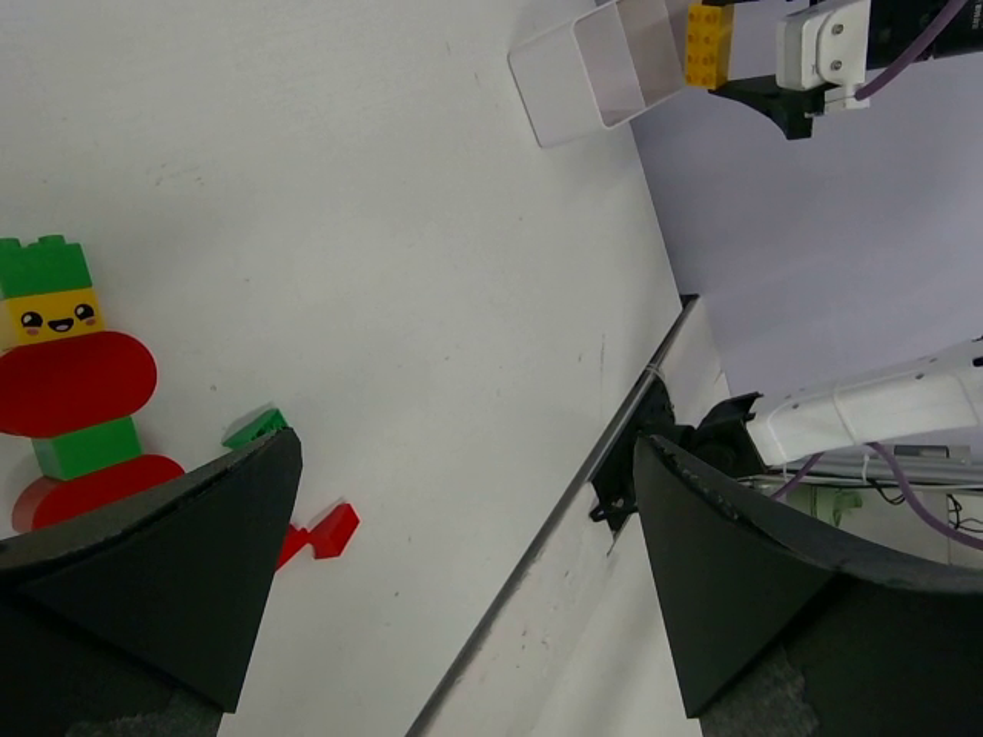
### side-to-side offset of the green brick at <77, 453> from fingertips
left by 167 mm

### How far ahead, along the approach direction, is the green brick at <77, 453> from the gripper fingers?
49 mm

